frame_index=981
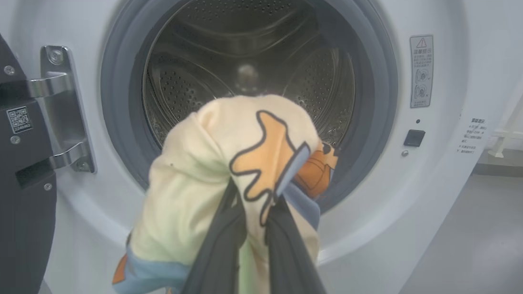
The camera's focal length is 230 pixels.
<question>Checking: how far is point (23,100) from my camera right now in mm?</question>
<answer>193 mm</answer>
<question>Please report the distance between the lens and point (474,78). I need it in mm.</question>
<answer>249 mm</answer>
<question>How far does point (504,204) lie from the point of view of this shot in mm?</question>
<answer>1032 mm</answer>
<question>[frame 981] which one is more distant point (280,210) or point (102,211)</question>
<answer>point (102,211)</answer>
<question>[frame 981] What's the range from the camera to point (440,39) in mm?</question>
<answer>245 mm</answer>
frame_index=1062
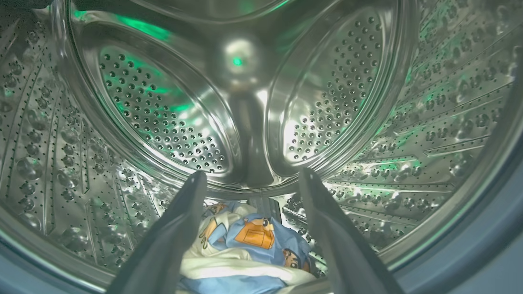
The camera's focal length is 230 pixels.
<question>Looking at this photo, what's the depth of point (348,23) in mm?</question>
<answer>324 mm</answer>
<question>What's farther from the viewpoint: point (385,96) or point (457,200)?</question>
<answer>point (385,96)</answer>
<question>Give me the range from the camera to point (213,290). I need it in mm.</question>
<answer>196 mm</answer>
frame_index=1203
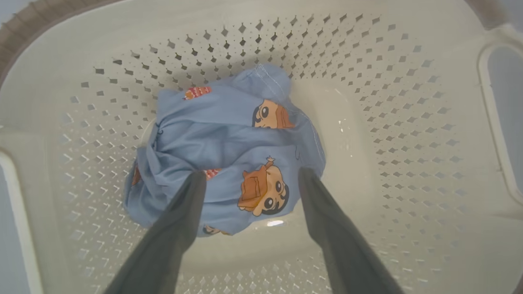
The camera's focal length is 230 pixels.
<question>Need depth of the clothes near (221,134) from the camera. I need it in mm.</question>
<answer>177 mm</answer>
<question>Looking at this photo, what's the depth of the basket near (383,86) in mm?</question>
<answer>214 mm</answer>
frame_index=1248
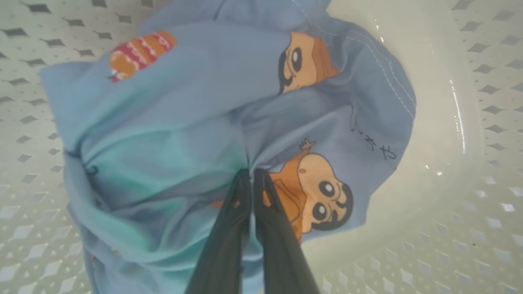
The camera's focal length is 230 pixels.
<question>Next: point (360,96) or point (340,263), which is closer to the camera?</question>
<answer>point (360,96)</answer>
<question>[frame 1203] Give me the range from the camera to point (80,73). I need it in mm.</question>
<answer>143 mm</answer>
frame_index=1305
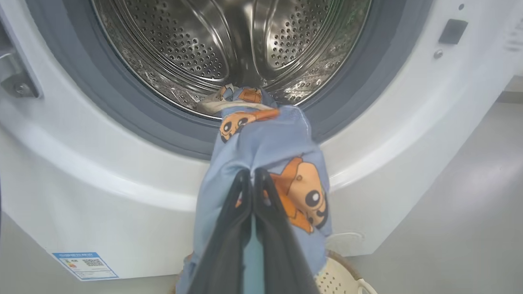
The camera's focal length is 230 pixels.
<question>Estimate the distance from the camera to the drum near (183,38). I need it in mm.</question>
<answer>522 mm</answer>
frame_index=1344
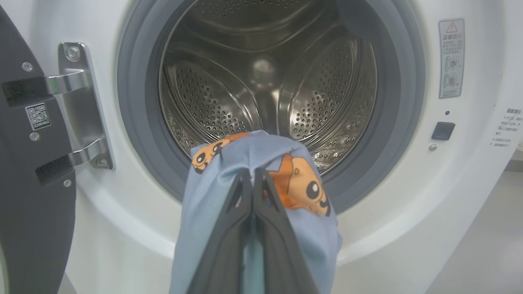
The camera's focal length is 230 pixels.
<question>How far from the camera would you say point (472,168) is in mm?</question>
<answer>276 mm</answer>
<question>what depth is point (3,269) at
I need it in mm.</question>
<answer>175 mm</answer>
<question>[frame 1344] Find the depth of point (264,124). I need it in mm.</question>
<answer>628 mm</answer>
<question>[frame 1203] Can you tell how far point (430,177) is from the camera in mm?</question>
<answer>188 mm</answer>
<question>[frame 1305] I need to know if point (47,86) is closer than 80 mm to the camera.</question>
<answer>no</answer>
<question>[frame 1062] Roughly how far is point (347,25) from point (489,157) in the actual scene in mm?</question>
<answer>262 mm</answer>
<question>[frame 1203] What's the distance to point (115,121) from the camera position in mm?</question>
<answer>187 mm</answer>
